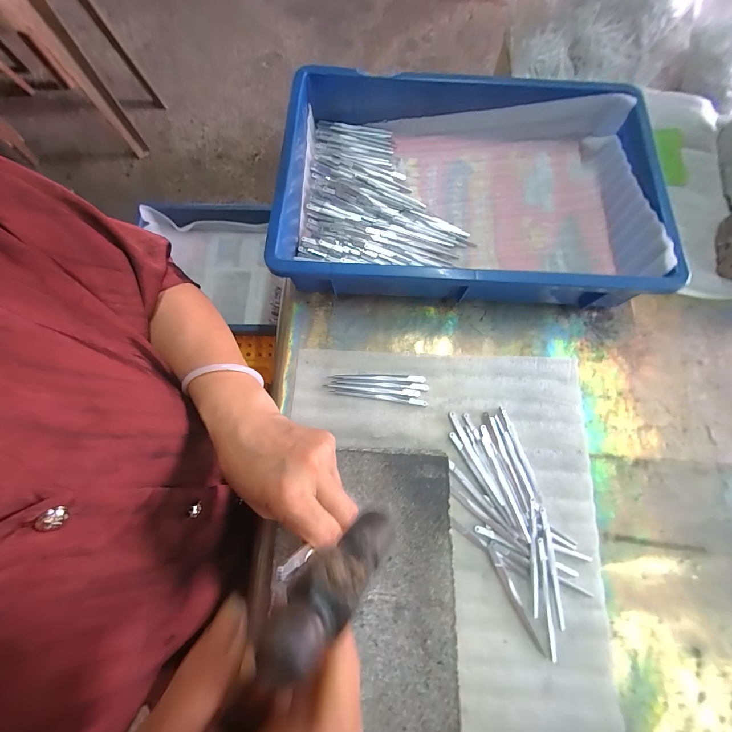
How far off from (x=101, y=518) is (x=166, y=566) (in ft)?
0.20

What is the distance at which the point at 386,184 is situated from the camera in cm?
43.4

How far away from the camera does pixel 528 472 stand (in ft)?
1.11

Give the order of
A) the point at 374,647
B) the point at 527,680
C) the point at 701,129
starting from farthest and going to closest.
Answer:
the point at 701,129, the point at 527,680, the point at 374,647

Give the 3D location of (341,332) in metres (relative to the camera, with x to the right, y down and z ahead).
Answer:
(-0.030, -0.040, 0.394)

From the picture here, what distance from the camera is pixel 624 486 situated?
341 mm

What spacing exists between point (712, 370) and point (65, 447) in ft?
2.00

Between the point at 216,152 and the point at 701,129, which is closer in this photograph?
the point at 701,129

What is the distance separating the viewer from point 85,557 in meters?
0.19

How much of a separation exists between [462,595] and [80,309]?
0.39 metres

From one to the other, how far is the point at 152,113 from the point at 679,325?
175.7 centimetres

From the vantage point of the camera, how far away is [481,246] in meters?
0.42

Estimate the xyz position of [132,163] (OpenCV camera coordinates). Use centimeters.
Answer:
(-86.4, -74.8, 120.1)

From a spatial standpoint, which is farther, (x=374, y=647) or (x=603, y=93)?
(x=603, y=93)

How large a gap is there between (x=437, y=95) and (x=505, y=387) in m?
0.38

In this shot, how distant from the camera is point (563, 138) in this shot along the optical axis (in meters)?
0.45

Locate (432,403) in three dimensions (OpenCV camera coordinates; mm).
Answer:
(75, 42, 365)

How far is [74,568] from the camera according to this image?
0.18 meters

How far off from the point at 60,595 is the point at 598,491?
440 millimetres

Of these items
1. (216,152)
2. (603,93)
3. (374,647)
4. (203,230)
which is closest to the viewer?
(374,647)

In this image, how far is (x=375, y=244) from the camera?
394 millimetres

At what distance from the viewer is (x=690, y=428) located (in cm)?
35.9

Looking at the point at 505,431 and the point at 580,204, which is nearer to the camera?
the point at 505,431
